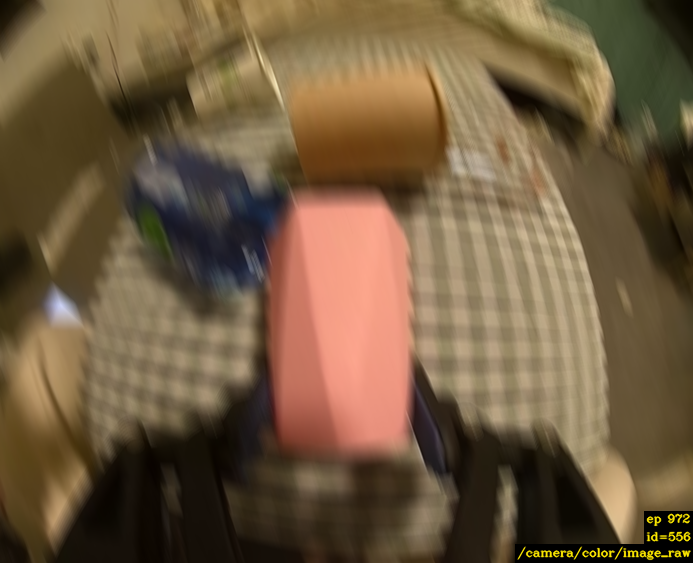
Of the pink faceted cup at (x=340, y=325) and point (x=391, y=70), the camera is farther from point (x=391, y=70).
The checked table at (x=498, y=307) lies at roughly 5.9 in from the camera.
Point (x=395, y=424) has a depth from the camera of 3.4 in.
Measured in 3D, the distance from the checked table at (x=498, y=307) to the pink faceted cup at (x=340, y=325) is 4.5 in.
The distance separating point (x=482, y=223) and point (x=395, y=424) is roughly 5.9 in.
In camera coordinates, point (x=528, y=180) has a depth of 6.2 in.
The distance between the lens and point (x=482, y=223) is 7.0 in.
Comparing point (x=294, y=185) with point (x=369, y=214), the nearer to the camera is point (x=369, y=214).
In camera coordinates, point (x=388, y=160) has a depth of 6.0 in.
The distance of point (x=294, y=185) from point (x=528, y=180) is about 6.7 in.
